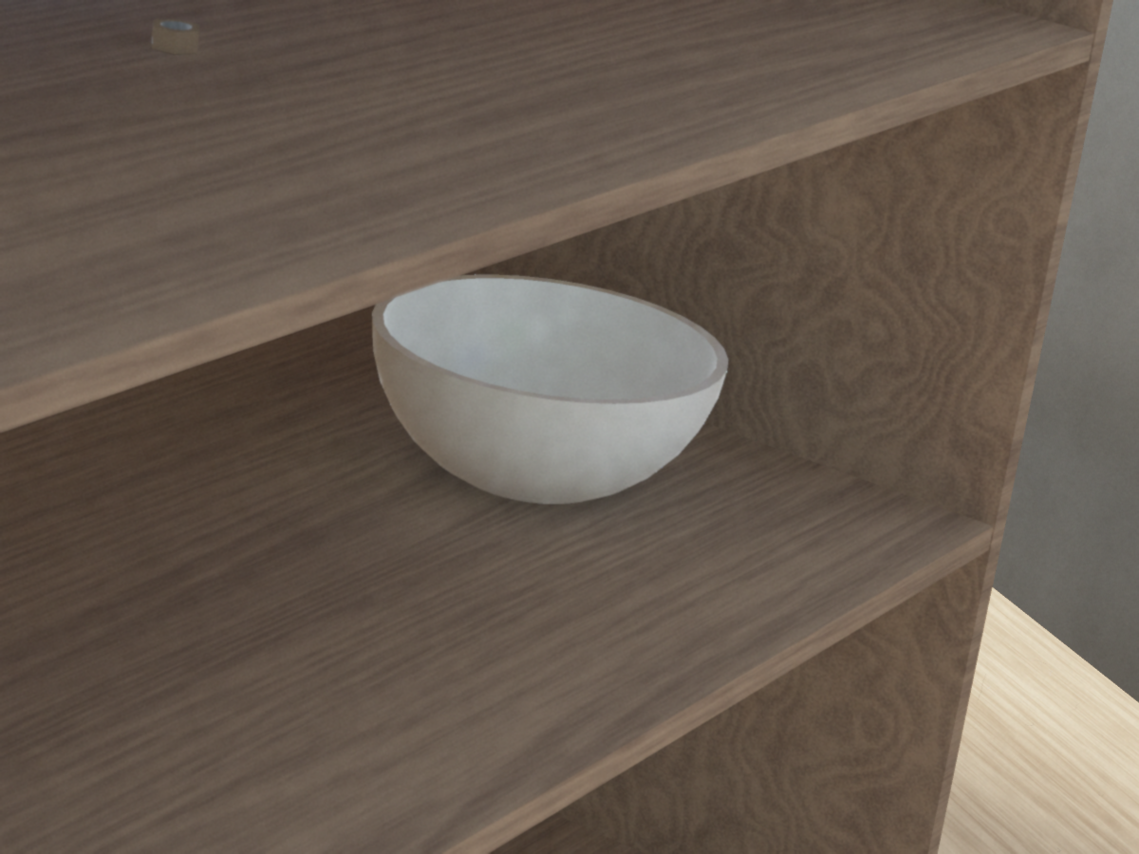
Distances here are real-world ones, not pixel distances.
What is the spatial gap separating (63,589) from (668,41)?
0.628 feet

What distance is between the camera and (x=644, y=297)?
0.918 m

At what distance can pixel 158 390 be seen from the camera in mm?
880

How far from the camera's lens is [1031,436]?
1.413 meters

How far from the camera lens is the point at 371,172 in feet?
2.047

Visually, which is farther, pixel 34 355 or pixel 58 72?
pixel 58 72

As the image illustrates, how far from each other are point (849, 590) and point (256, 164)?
10.11 inches

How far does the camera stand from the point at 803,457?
90.2 centimetres

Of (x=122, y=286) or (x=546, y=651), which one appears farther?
(x=546, y=651)

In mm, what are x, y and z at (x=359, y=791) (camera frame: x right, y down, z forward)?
(-44, 77, 681)

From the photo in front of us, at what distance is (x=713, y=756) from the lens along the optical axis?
94.2 centimetres

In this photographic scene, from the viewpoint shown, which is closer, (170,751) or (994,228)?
(170,751)

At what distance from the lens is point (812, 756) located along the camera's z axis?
0.923 metres

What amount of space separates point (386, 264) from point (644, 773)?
410 mm

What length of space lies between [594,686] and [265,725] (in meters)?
0.084

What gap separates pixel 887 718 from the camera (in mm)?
907

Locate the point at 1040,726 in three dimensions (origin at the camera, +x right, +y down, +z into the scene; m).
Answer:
(0.162, 0.103, 1.104)

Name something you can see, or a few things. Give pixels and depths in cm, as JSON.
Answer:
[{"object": "bowl", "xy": [550, 360], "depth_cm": 89.1}]
